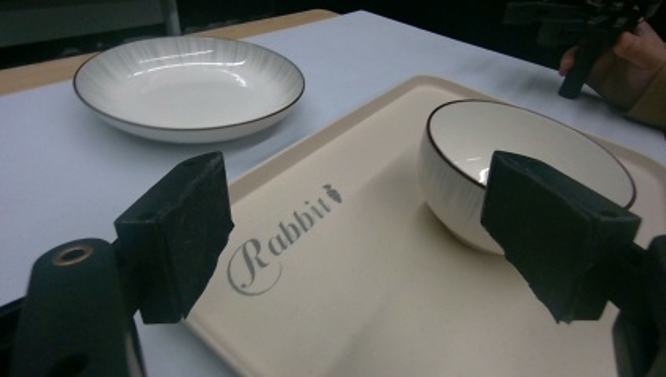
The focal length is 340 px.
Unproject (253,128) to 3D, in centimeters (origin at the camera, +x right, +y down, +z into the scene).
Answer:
(-5.7, -4.4, 25.1)

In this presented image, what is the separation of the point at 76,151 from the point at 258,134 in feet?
0.427

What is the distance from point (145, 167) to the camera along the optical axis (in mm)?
237

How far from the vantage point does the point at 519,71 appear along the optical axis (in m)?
0.506

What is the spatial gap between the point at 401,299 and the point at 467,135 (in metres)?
0.123

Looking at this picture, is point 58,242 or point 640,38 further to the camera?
point 640,38

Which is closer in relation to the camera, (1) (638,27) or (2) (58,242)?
(2) (58,242)

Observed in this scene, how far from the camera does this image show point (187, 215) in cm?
7.7

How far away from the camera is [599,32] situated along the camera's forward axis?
360mm

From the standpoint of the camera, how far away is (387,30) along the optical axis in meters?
0.577

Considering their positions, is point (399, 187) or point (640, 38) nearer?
point (399, 187)

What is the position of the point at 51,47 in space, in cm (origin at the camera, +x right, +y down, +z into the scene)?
(-138.2, -69.0, 166.3)

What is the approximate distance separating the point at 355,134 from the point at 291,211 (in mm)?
115

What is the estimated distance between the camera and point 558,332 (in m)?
0.179

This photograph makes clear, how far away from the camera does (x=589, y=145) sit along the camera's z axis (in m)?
0.211

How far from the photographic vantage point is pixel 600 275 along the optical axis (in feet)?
0.234

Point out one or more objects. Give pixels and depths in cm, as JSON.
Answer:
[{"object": "bowl", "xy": [468, 140], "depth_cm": 23.6}]
